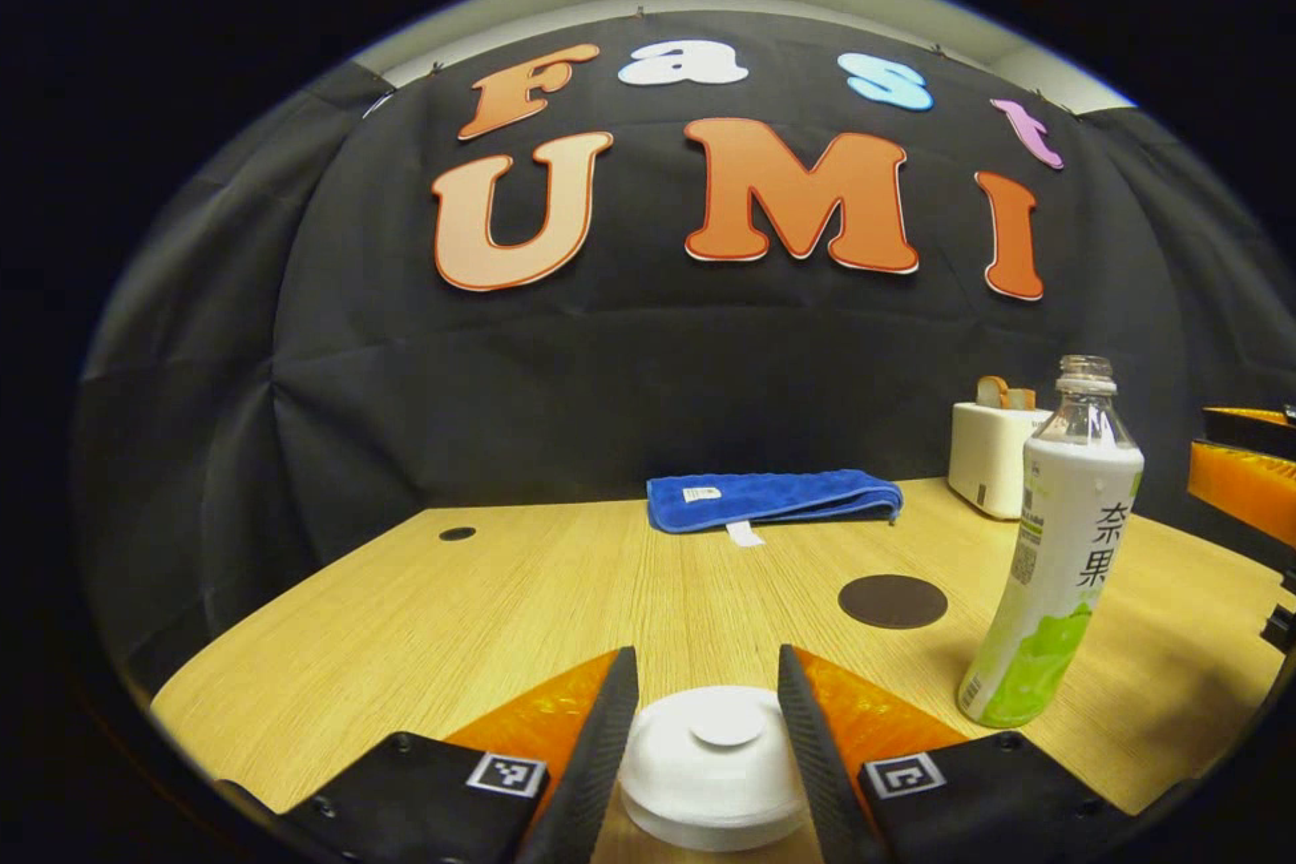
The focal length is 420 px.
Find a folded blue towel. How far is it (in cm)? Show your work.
Position in the image: (774, 499)
Edge pixels: (647, 512), (902, 503)
Apparent size = √((902 − 647)² + (512 − 503)²) = 255 px
Actual size ≈ 34.9 cm
Distance from the camera = focal length × actual size / apparent size = 420 × 34.9 / 255 = 57.5 cm
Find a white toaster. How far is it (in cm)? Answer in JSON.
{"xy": [988, 456], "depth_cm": 46.9}
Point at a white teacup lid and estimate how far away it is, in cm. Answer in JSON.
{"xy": [713, 767], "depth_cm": 10.9}
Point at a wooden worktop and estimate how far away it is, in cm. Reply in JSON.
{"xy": [491, 602], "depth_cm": 35.5}
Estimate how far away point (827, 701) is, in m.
0.104
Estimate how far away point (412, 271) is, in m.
0.497
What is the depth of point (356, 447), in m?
0.558
